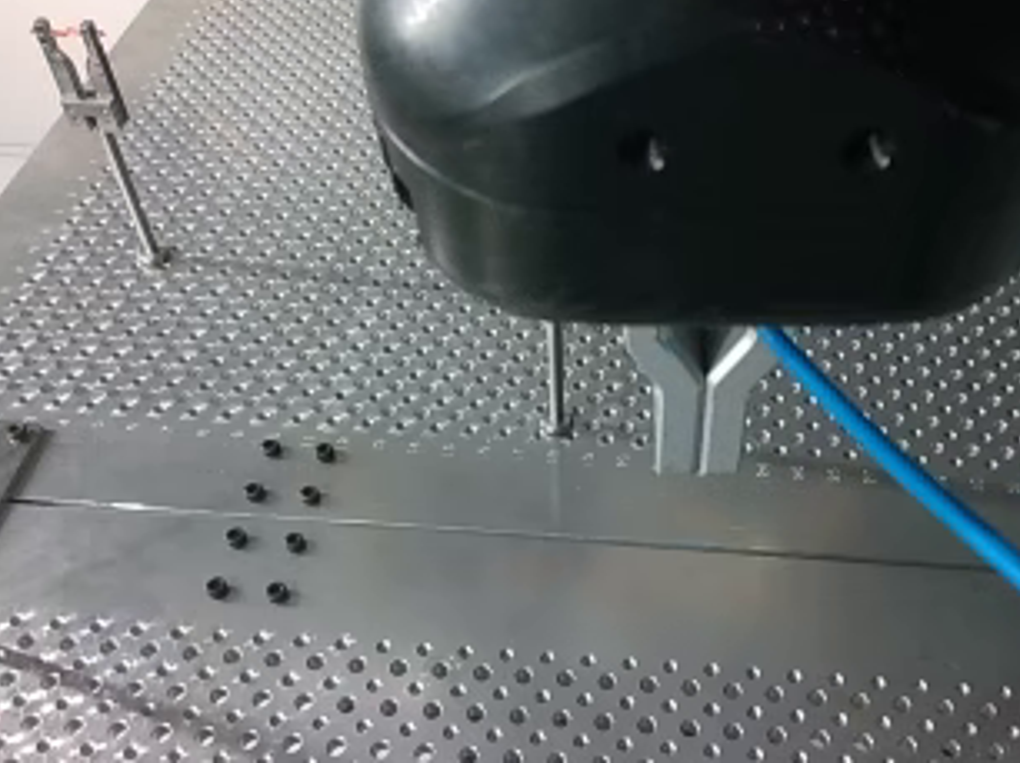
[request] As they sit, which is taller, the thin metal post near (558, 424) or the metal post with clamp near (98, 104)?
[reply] the metal post with clamp
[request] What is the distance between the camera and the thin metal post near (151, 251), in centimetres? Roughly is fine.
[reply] 67 cm
